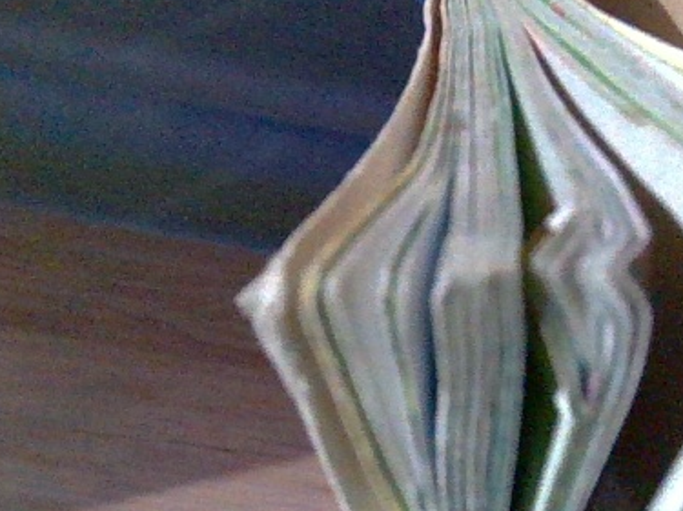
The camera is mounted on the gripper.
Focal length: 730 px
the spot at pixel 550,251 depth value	5.9 cm.
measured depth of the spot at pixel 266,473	37.2 cm.
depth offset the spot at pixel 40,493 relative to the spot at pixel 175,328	-11.1 cm.
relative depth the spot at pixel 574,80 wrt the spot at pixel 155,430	-30.8 cm.
